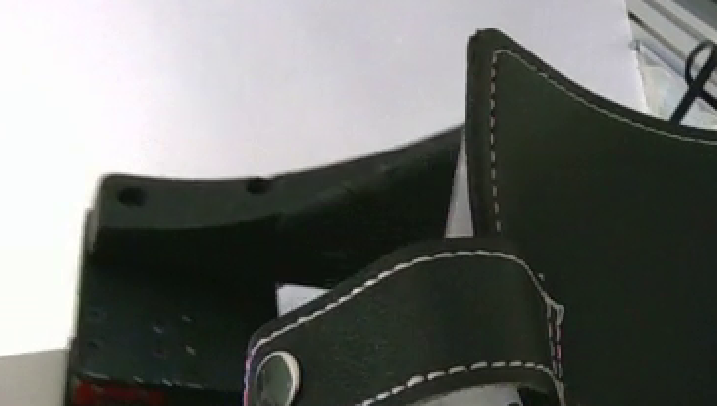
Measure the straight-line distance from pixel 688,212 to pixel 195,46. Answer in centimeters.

Approximately 63 cm.

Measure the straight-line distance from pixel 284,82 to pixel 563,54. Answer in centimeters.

Approximately 24 cm.

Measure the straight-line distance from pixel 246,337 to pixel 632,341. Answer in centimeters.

Approximately 11 cm.

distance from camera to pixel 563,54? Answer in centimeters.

Approximately 77 cm.

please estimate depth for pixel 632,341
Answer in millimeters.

Approximately 153 mm.

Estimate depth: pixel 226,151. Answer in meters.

Approximately 0.79 m.

